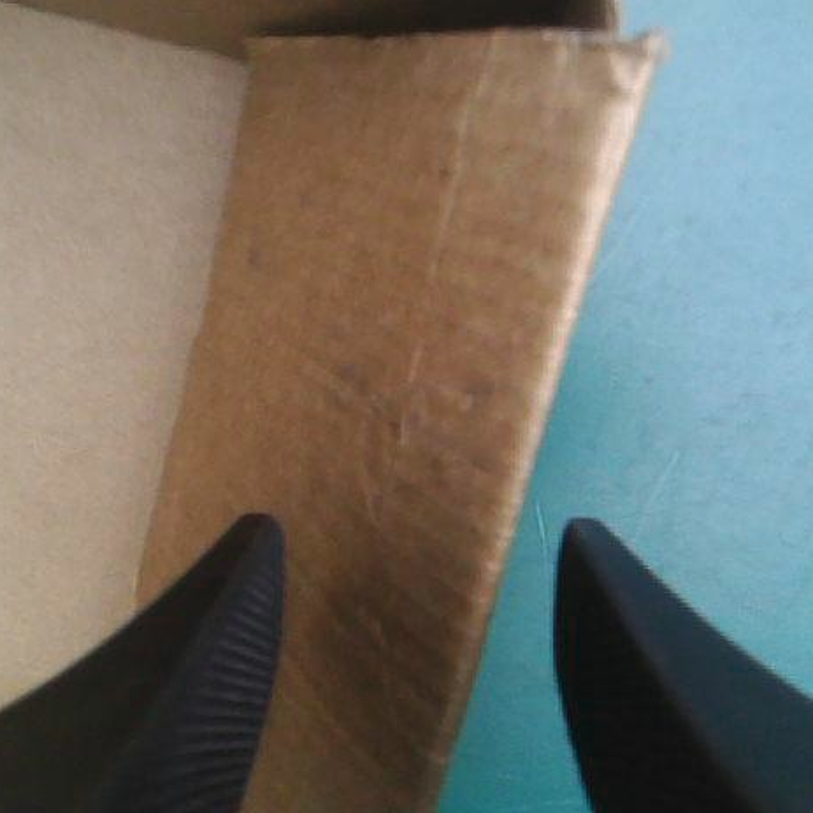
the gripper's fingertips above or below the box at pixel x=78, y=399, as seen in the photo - below
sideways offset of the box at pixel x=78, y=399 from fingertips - left by 8.2 cm
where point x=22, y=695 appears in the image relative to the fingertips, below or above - below
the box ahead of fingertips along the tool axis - 9.1 cm
